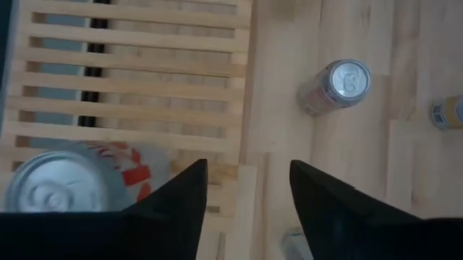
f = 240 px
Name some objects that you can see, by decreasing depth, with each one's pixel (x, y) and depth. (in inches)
1. silver soda can: [294, 245]; 13.8 in
2. silver soda can: [344, 83]; 11.8 in
3. wooden slatted rack: [41, 79]; 9.7 in
4. silver soda can: [87, 175]; 5.0 in

